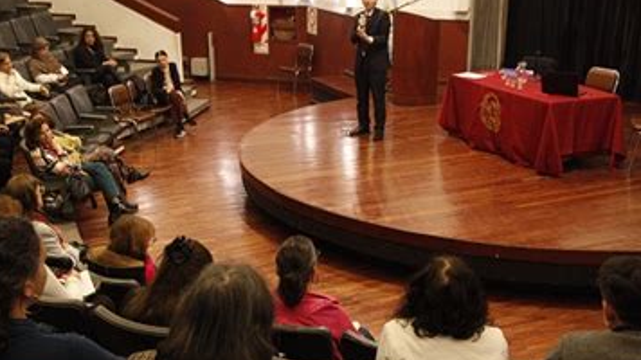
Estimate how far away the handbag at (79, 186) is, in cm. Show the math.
Endpoints: (80, 172), (80, 200)
Physical span ~ 20.1 cm
Span in the image = 200 - 172 = 28 px
Focal length ~ 830 px
Depth = focal length * physical span / span in the image = 830 * 20.1 / 28 = 595.8 cm
